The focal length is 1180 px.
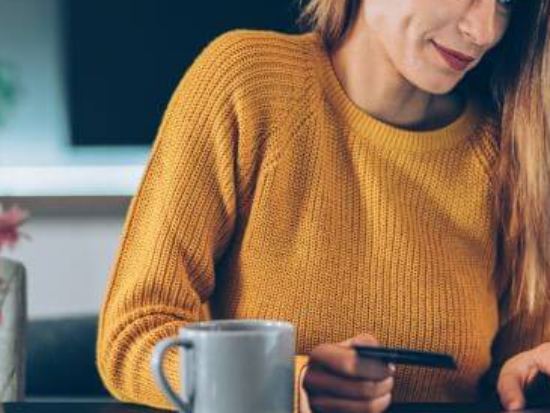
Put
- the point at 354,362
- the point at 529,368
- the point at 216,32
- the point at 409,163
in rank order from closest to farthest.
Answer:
the point at 354,362 < the point at 529,368 < the point at 409,163 < the point at 216,32

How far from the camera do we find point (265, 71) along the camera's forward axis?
1.35 metres

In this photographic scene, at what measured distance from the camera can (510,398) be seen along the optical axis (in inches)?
45.5

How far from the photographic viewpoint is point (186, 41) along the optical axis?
3343mm

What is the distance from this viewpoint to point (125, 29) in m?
3.35

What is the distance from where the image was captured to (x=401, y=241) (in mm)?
1353

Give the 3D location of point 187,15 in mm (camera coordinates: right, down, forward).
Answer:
(-248, -541, 3344)

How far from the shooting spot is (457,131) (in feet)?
4.79

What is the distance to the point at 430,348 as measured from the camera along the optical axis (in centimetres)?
133

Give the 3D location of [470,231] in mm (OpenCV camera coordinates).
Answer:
(233, 30, 1407)

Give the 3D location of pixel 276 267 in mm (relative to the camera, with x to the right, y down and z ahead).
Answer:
(2, 67, 1305)

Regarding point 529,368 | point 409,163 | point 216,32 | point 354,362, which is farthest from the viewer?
point 216,32

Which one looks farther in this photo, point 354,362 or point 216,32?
point 216,32

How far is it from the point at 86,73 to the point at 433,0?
2142mm

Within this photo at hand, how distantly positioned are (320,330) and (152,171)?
252 millimetres

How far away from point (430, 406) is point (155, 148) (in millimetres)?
410

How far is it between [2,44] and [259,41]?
7.60 ft

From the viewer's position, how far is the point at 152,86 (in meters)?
3.35

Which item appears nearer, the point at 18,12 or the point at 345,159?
the point at 345,159

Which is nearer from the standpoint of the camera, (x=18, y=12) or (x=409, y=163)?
(x=409, y=163)

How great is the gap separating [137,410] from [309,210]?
1.13ft

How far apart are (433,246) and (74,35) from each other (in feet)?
7.22

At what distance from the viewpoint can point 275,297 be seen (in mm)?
1294
